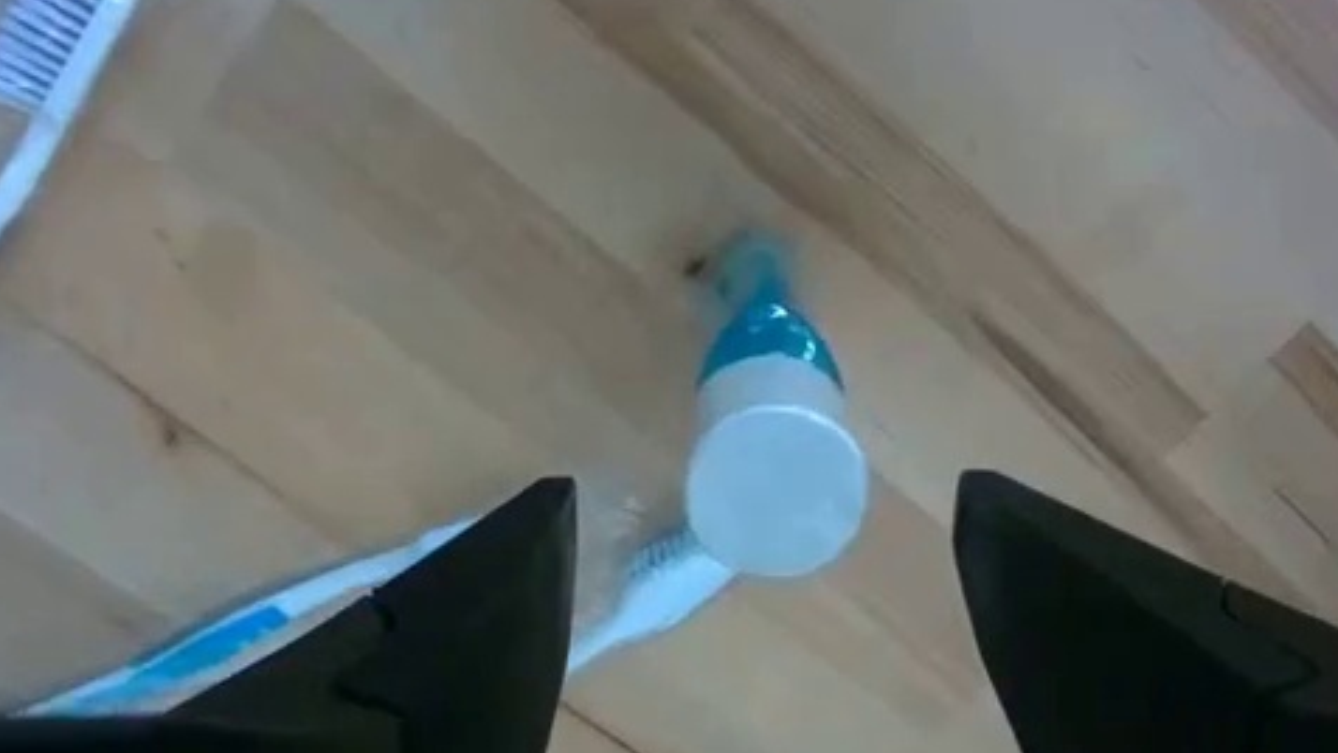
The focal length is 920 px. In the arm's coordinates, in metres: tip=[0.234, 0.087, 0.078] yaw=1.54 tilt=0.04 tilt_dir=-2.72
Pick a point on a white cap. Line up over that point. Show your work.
White cap: pixel (774, 484)
Spot straight below the gripper: (775, 452)
Error right in the picture ≈ 0.000 m
Error up in the picture ≈ -0.005 m
Picture right, in the arm's axes = (cos(yaw), sin(yaw)) = (cos(1.54), sin(1.54)) = (0.031, 1.000)
Picture up, in the arm's axes = (-sin(yaw), cos(yaw)) = (-1.000, 0.031)
Move = error right · picture right + error up · picture up = 0.000 · (0.031, 1.000) + (-0.005) · (-1.000, 0.031) = (0.005, 0.000) m
Target = tip + move = (0.234, 0.087) + (0.005, 0.000) = (0.239, 0.087) m
Length of the move = √(0.005² + 0.000²) = 0.005 m
Already lined up (within 0.02 m)? 0.005 < 0.02, so yes
